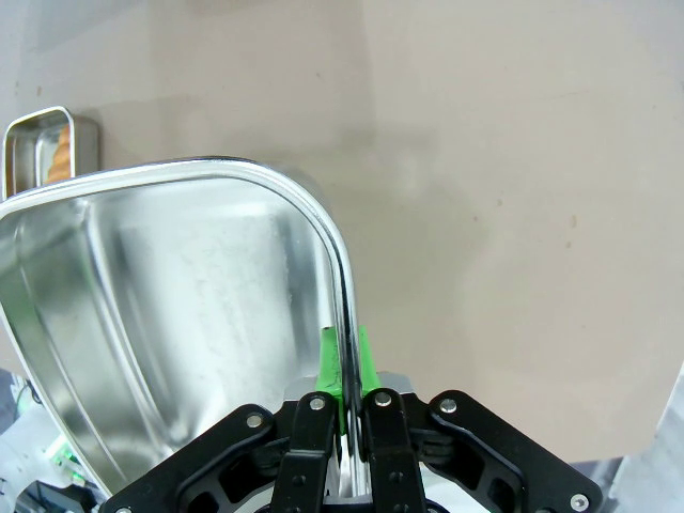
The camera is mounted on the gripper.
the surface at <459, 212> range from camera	32.9 cm
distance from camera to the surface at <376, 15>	29.5 cm
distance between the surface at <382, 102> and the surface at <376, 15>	8.3 cm
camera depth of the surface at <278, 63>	31.2 cm
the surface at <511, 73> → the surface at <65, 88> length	46.9 cm
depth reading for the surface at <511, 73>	29.6 cm
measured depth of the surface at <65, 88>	33.1 cm
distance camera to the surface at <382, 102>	31.3 cm
